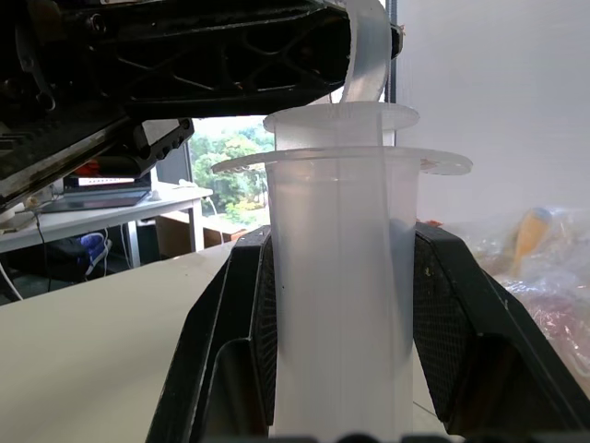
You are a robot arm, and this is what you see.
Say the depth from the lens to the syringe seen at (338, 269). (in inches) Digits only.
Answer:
3.1
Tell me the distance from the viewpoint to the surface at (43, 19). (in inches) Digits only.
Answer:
3.4
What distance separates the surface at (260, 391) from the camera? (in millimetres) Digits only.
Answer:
65
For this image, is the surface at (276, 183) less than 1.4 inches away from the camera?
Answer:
No.
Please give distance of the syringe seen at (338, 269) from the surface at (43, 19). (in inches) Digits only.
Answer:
3.6
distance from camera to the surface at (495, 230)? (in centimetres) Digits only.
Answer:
39.7
